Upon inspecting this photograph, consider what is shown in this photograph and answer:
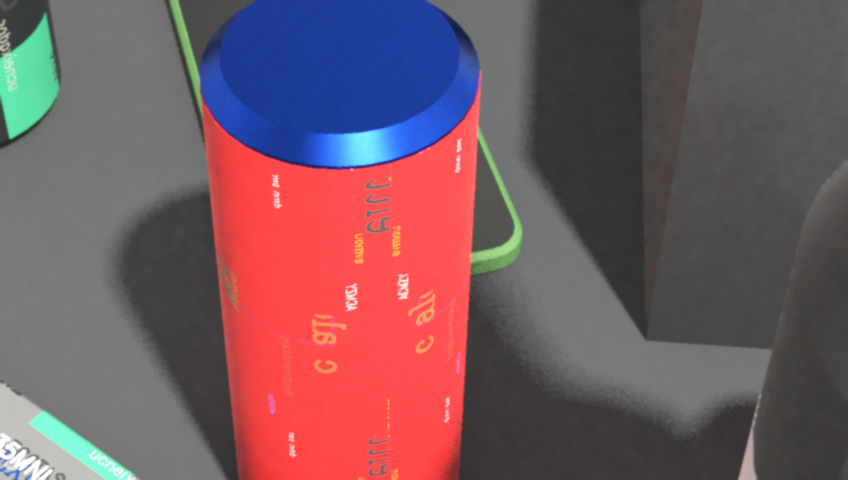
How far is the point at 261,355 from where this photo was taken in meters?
0.357

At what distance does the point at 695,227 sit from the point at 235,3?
0.181 metres

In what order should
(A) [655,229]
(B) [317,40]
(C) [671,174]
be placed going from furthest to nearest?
(A) [655,229], (C) [671,174], (B) [317,40]

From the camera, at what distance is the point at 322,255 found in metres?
0.327

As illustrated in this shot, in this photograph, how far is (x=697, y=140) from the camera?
402 mm

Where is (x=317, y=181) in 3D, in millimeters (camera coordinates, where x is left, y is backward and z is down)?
(19, -313, -11)

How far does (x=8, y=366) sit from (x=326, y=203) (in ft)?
0.524

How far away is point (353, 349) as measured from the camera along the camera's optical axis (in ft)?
1.139

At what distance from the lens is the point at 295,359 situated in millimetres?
352

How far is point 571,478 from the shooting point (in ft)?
1.389

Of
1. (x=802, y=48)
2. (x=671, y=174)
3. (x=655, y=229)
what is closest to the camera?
(x=802, y=48)

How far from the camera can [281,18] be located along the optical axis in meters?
0.332

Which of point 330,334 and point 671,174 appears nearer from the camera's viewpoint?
point 330,334

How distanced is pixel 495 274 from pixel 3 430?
0.145m

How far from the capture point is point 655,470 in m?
0.426

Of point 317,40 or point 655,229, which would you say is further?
point 655,229

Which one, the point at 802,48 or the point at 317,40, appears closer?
the point at 317,40

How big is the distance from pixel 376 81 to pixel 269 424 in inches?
3.54

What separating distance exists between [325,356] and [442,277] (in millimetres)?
28

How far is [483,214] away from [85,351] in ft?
0.368

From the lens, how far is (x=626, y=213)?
19.15 inches

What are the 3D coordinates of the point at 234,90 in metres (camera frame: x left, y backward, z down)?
(0.035, -0.318, -0.027)

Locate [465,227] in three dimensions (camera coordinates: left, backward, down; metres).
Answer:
(-0.008, -0.346, -0.002)
